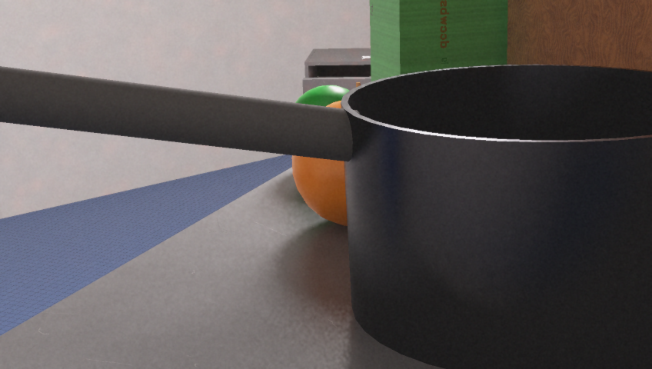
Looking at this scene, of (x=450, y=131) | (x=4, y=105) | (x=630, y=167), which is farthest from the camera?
(x=450, y=131)

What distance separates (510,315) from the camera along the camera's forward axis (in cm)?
40.8

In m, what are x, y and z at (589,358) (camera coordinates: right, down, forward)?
(0.100, 0.066, 0.410)

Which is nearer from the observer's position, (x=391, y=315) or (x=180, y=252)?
(x=391, y=315)

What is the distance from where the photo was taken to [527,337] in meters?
0.409

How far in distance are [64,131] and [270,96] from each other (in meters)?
0.877

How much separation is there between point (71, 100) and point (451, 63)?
38.3cm

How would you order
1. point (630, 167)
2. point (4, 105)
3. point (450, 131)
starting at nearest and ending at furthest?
point (630, 167)
point (4, 105)
point (450, 131)

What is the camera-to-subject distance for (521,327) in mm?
409

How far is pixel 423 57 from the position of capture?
74.5 cm

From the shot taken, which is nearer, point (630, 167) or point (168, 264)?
point (630, 167)

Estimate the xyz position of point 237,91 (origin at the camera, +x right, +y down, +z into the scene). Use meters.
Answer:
(-0.338, -0.353, 4.113)

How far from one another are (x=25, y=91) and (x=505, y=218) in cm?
19.0

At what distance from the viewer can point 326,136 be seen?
0.444m

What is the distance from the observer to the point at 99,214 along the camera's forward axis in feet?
11.834

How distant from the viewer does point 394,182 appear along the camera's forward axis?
42.1 cm

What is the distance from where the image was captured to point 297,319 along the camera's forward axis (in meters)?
0.481

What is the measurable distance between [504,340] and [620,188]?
7.2 cm

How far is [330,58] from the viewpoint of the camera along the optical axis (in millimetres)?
1969

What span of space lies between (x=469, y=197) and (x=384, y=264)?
5.5 centimetres

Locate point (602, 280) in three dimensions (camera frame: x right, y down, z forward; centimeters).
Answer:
(10.3, 3.6, 40.1)

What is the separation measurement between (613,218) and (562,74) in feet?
0.534
